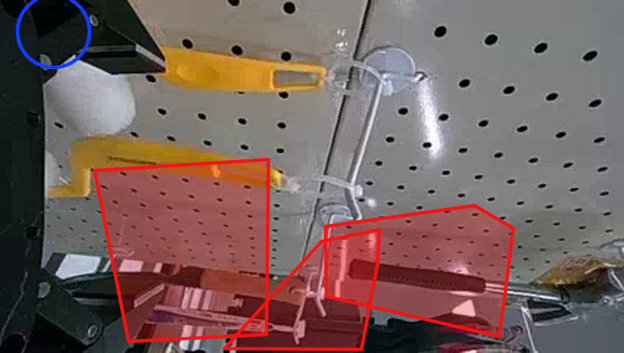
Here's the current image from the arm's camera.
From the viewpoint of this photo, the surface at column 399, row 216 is 35cm away.
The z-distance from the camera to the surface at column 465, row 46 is 18cm.
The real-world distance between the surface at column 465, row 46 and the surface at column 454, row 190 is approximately 16cm.
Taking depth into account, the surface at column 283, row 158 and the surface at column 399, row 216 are 16cm apart.
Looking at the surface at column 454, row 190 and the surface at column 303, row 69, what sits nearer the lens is the surface at column 303, row 69.
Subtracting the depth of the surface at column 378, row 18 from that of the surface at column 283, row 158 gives 10cm.
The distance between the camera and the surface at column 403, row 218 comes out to 35cm.
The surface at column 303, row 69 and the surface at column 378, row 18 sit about 5cm from each other.
